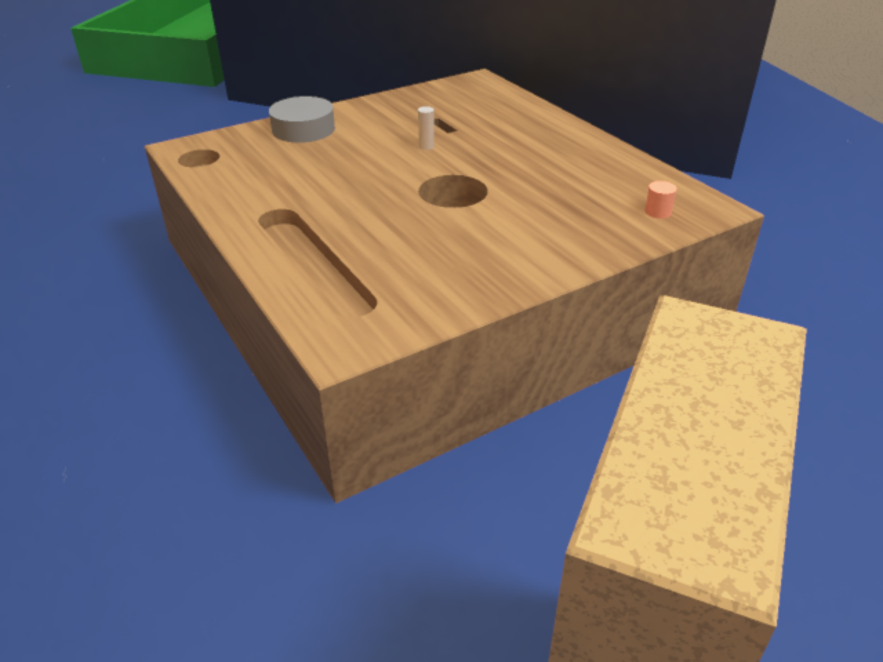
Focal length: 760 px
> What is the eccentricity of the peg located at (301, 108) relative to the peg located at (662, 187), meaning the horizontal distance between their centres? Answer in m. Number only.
0.138
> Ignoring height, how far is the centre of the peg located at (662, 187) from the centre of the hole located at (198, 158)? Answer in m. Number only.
0.161
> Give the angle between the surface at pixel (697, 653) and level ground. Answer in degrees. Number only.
90
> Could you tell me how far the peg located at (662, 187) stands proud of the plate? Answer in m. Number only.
0.009
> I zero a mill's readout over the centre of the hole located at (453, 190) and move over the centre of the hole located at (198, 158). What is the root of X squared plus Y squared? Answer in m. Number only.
0.095
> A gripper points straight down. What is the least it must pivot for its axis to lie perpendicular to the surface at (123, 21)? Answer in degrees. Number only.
90
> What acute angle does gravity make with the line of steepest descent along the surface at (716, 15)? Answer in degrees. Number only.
0
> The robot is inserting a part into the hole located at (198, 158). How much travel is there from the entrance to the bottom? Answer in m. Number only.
0.006
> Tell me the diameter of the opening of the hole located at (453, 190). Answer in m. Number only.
0.023
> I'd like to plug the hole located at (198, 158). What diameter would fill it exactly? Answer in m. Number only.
0.015
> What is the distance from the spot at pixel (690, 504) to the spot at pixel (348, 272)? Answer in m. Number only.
0.144
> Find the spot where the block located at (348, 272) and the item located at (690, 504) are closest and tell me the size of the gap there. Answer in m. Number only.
0.059
